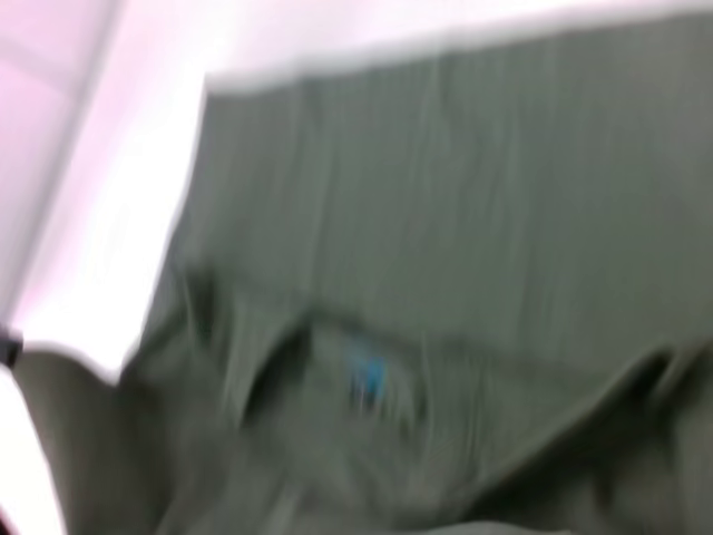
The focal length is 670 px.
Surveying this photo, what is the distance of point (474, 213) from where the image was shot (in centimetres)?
39.3

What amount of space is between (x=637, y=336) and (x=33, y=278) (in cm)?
76.4

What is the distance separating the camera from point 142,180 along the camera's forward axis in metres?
0.724

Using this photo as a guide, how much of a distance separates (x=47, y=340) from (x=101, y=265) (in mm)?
121

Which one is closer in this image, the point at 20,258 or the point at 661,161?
the point at 661,161

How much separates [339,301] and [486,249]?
11.5 centimetres

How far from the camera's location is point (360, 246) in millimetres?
452

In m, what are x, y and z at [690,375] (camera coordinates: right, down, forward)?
(0.138, 0.044, 0.288)

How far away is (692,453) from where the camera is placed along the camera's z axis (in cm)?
27.7

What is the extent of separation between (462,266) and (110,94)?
634mm

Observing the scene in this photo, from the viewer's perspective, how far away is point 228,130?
60.9 cm

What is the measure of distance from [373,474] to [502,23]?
282mm

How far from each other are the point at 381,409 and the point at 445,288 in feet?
0.263

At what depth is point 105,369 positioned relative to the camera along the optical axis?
0.658 m

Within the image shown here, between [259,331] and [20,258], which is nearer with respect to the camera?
[259,331]

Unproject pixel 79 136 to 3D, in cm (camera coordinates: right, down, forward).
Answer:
(-36.9, -17.4, 88.7)

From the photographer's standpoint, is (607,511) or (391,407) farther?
(391,407)

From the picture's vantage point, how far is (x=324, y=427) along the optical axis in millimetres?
421

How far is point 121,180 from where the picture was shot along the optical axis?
75.8cm

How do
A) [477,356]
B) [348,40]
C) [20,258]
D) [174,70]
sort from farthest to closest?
[20,258] > [174,70] > [348,40] > [477,356]

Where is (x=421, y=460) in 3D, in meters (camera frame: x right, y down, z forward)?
(0.031, 0.102, 0.363)

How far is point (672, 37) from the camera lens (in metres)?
0.337

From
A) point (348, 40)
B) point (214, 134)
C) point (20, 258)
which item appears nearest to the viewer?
point (348, 40)
